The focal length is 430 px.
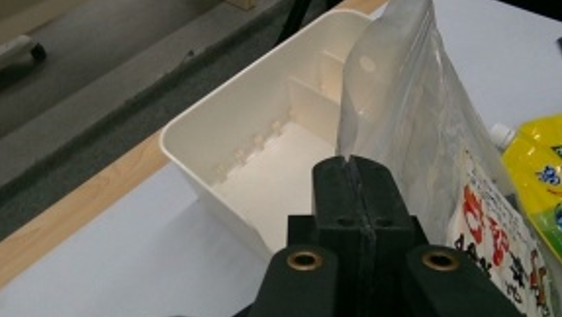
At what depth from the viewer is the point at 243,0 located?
1691 millimetres

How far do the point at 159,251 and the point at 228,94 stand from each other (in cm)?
15.2

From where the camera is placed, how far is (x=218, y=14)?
1723 mm

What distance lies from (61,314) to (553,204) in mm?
418

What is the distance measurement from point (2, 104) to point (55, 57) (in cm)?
26.7

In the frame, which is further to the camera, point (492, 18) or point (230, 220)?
point (492, 18)

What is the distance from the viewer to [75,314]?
0.355 m

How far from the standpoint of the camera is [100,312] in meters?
0.353

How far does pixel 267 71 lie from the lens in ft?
1.295

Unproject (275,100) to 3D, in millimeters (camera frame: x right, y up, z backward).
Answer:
(-5, 57, -422)

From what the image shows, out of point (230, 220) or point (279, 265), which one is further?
point (230, 220)

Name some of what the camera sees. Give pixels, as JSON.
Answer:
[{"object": "clear film", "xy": [408, 100]}]

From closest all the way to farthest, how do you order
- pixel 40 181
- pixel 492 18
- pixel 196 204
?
pixel 196 204, pixel 492 18, pixel 40 181

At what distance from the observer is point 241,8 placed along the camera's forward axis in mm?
1731

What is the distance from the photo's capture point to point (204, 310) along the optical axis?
0.341m

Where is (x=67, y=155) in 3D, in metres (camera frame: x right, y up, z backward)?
(-0.660, 0.009, -1.346)

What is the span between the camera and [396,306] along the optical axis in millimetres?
79

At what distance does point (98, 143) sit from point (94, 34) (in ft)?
2.053
